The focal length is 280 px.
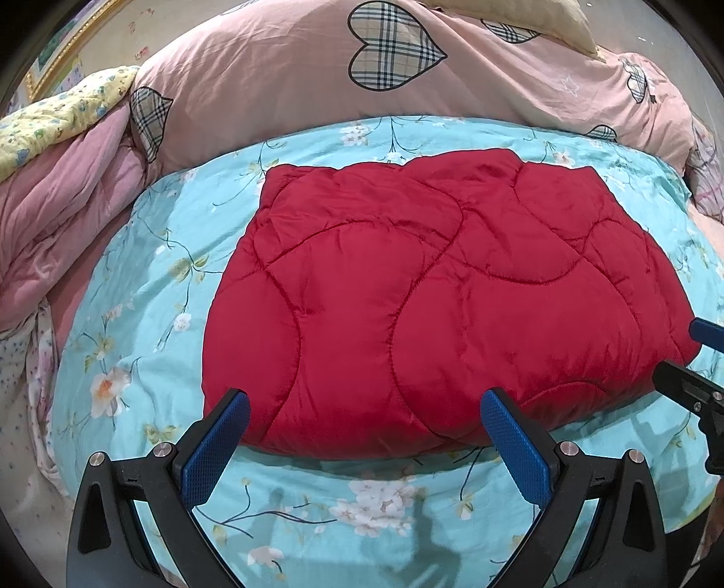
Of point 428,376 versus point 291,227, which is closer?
point 428,376

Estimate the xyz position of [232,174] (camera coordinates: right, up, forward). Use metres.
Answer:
(-0.268, 0.258, 0.492)

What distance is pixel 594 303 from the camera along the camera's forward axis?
16.0 centimetres

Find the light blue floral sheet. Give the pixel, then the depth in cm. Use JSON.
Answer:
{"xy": [136, 317], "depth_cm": 33.8}

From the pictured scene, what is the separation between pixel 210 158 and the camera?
1.782 feet

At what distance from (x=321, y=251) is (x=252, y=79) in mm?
494

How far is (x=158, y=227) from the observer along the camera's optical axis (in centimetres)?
45.2

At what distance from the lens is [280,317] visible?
197 millimetres

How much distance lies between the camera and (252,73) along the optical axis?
398mm

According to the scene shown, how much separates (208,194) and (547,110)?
0.75 meters

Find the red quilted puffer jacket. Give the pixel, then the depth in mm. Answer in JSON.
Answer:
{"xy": [435, 312], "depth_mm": 179}

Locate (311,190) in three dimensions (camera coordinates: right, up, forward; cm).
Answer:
(-5.3, 11.2, 26.8)

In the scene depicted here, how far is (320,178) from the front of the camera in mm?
281

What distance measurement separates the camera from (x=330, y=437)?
166mm

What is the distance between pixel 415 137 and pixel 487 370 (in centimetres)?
46.8

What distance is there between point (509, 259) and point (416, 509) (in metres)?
0.21

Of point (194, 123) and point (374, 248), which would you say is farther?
point (194, 123)

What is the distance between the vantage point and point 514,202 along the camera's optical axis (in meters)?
0.23

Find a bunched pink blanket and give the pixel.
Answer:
(59,213)

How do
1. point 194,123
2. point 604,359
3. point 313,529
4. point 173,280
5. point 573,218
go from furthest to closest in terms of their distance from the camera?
point 194,123 → point 173,280 → point 573,218 → point 313,529 → point 604,359
